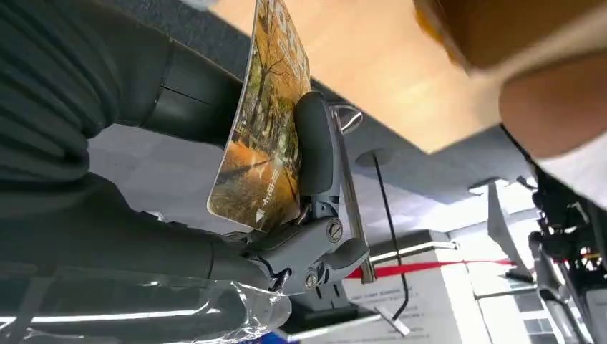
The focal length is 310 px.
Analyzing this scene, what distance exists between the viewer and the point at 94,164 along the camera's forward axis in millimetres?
1860

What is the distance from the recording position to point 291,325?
38.63 inches

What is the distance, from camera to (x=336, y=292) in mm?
1187

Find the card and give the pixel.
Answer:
(261, 137)

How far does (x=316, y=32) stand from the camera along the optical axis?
0.280m

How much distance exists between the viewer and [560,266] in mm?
1655
